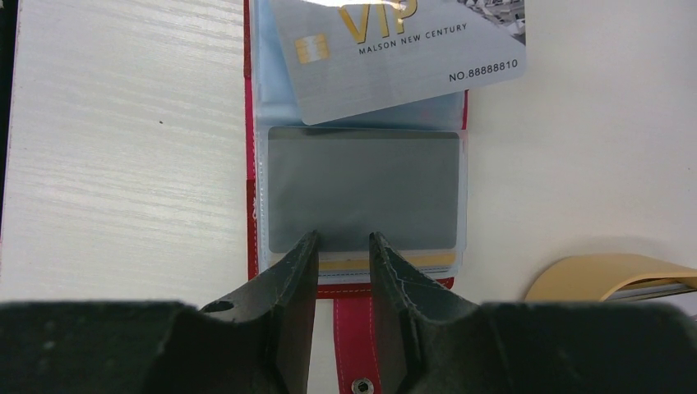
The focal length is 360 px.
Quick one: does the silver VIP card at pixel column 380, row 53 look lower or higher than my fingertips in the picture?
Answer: higher
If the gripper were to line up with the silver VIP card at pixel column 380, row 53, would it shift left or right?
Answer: right
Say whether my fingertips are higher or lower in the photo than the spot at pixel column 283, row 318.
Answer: higher
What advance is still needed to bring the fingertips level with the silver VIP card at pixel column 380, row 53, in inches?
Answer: 1.8
